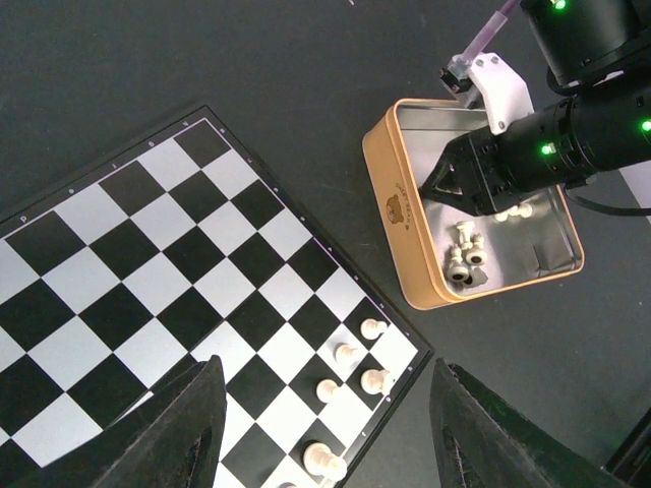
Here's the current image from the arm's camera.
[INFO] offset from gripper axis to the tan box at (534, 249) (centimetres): 21.9 to the right / 11.7 down
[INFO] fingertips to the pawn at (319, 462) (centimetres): 19.7
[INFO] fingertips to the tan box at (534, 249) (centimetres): 40.3
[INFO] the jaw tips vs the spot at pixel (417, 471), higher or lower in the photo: higher
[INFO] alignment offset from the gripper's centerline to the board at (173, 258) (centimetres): 10.9 to the left / 5.5 down
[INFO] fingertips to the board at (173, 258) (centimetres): 21.0
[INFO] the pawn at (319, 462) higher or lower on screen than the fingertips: lower
